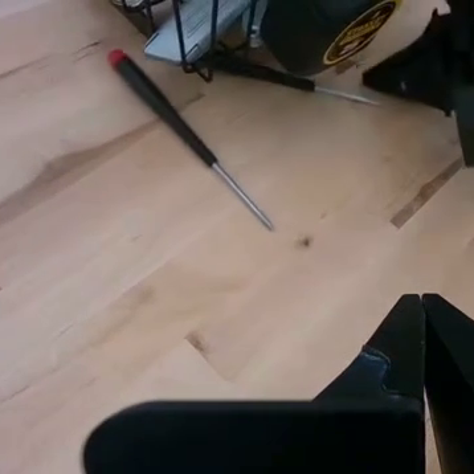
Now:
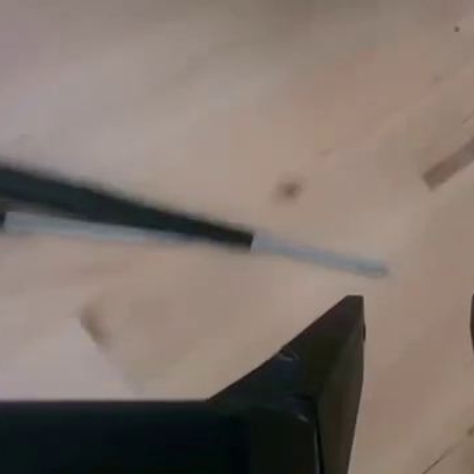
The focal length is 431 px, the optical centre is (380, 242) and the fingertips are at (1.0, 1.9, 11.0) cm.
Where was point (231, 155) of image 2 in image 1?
[264, 226]
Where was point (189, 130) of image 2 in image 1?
[236, 215]
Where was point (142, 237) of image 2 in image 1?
[219, 286]
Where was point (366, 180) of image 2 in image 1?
[353, 229]
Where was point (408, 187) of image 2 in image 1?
[382, 229]
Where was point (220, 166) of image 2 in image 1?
[259, 234]
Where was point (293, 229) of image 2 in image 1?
[312, 267]
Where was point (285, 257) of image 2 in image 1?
[310, 284]
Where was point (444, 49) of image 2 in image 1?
[385, 141]
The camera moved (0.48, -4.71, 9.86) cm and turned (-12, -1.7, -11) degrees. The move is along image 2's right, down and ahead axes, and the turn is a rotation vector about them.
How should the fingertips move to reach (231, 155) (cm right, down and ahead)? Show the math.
Same point in image 1: (264, 226)
Lens distortion: small
Corrected for the turn = (264, 226) rotated by (12, 1.7, 11) degrees = (288, 113)
Shift in x = 288 − 231 = 57 px
Pixels from centre = 288 − 380 = -92 px
Depth = (focal length × move right − pixels from centre × move ahead) / shift = (431 × 0.48 − (-92) × 9.86) / 57 = (206.88 − (-907.12)) / 57 = 1114 / 57 = 19.5 cm
Right of the camera = (x − centre x) × depth / focal length = (231 − 380) × 19.5 / 431 = -6.7 cm
Down from the camera = (y − centre y) × depth / focal length = (155 − 242) × 19.5 / 431 = -3.9 cm
From the fingertips = (right, down, depth) − fingertips = (-6.7, -3.9, 19.5) − (1.0, 1.9, 11.0) = (-7.7, -5.8, 8.5) cm
Between the fingers? no
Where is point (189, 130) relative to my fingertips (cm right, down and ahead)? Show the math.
Same point in image 1: (236, 215)
Lens distortion: small
Corrected for the turn = (236, 215) rotated by (12, 1.7, 11) degrees = (261, 96)
Shift in x = 261 − 189 = 72 px
Pixels from centre = 261 − 380 = -119 px
Depth = (focal length × move right − pixels from centre × move ahead) / shift = (431 × 0.48 − (-119) × 9.86) / 72 = (206.88 − (-1173.34)) / 72 = 1380.22 / 72 = 19.2 cm
Right of the camera = (x − centre x) × depth / focal length = (189 − 380) × 19.2 / 431 = -8.5 cm
Down from the camera = (y − centre y) × depth / focal length = (130 − 242) × 19.2 / 431 = -5.0 cm
From the fingertips = (right, down, depth) − fingertips = (-8.5, -5.0, 19.2) − (1.0, 1.9, 11.0) = (-9.5, -6.9, 8.2) cm
Between the fingers? no
